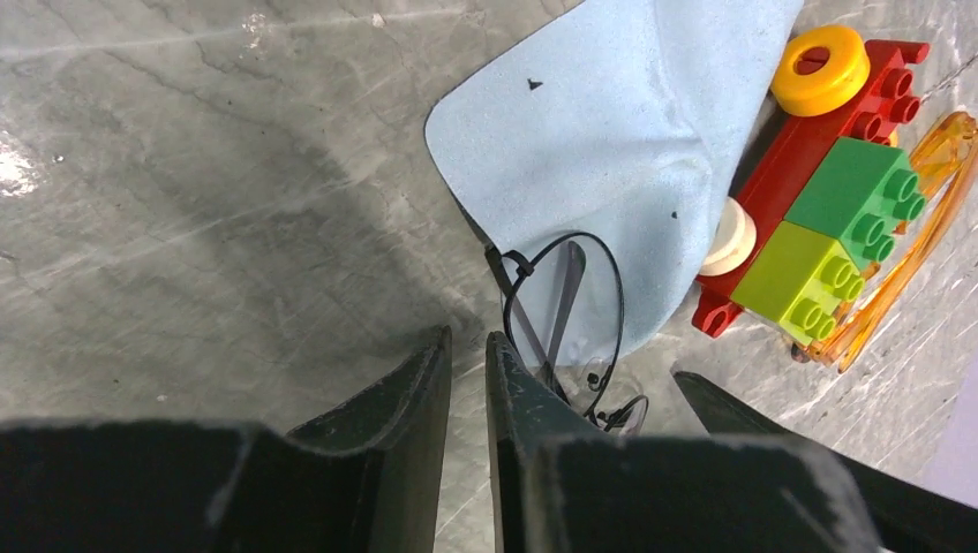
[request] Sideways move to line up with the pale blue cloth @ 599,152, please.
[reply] 1.5 inches right, roughly.
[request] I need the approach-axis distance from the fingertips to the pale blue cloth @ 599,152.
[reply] I'd say 1.4 inches.
